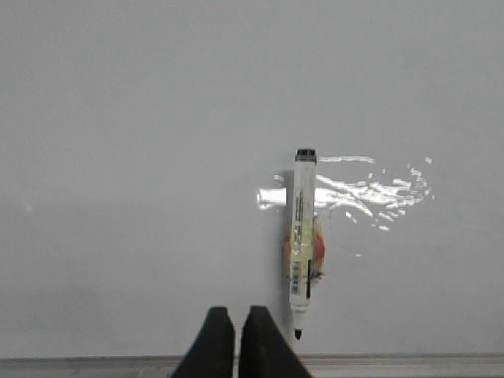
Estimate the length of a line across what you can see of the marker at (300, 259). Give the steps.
Real span ~ 13.4 cm
Edges: (298, 338), (304, 149)
Span in pixels = sqrt((304 - 298)**2 + (338 - 149)**2) = 189 px
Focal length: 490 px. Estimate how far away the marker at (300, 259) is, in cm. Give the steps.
Distance from the camera = focal length * real span / span in pixels = 490 * 13.4 / 189 = 34.7 cm
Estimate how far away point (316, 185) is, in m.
0.370
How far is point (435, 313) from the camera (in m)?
0.369
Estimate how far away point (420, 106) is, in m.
0.373
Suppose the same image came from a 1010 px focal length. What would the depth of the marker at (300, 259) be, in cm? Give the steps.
Distance from the camera = focal length * real span / span in pixels = 1010 * 13.4 / 189 = 71.6 cm
